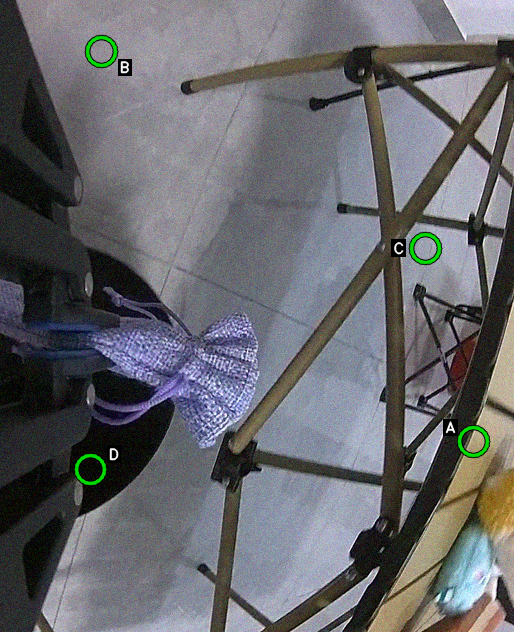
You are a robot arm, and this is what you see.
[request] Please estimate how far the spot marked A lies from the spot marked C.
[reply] 110 centimeters.
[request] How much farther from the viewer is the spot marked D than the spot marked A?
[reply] 14 centimeters.
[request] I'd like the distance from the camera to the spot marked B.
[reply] 49 centimeters.
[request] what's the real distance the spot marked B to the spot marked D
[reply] 51 centimeters.
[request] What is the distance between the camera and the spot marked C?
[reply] 122 centimeters.
